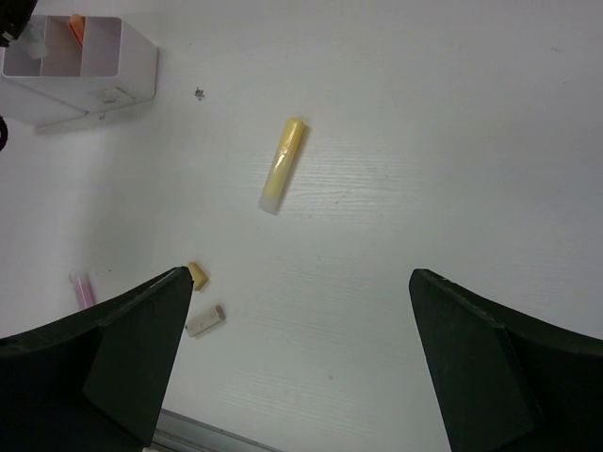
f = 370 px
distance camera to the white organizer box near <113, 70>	550 mm.
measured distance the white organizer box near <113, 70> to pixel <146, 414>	575 mm.
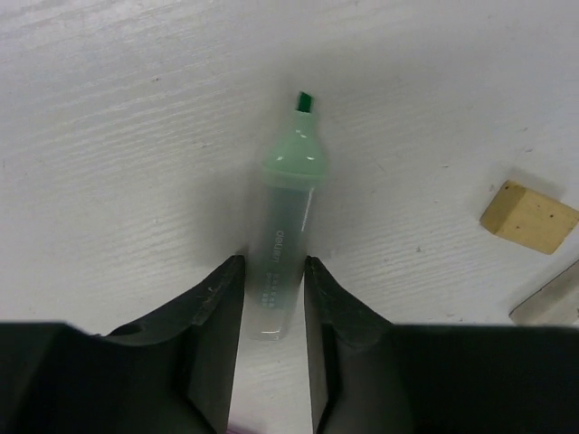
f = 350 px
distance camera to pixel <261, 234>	139 mm.
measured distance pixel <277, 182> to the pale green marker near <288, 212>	13 mm.
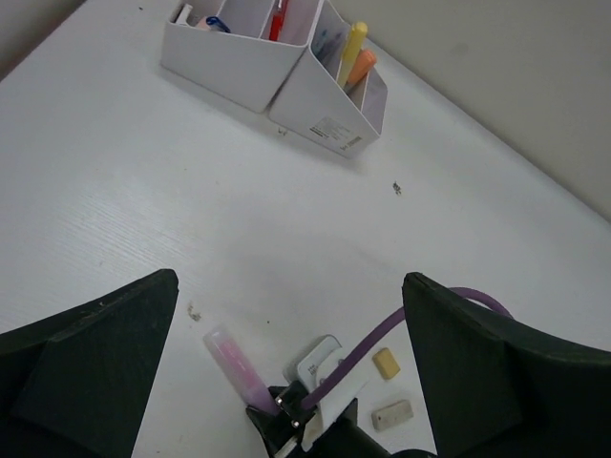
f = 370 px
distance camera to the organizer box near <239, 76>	450 mm.
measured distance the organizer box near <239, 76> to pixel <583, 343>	728 mm.
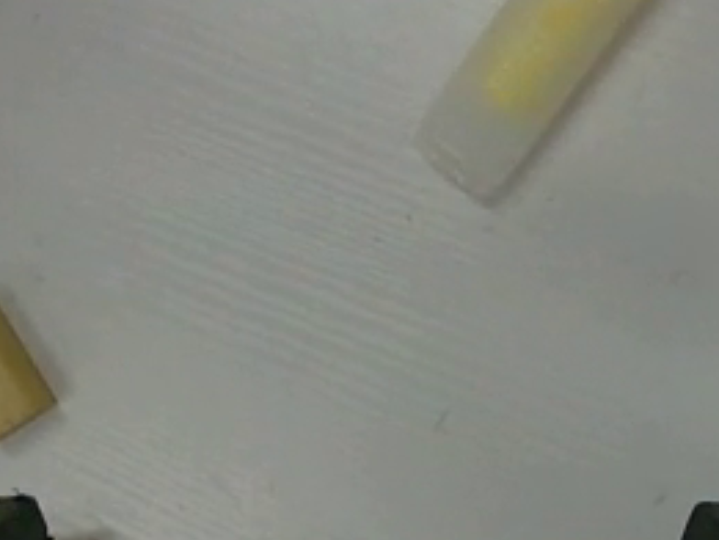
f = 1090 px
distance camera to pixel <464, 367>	259 mm.
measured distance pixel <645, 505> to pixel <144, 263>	136 mm.
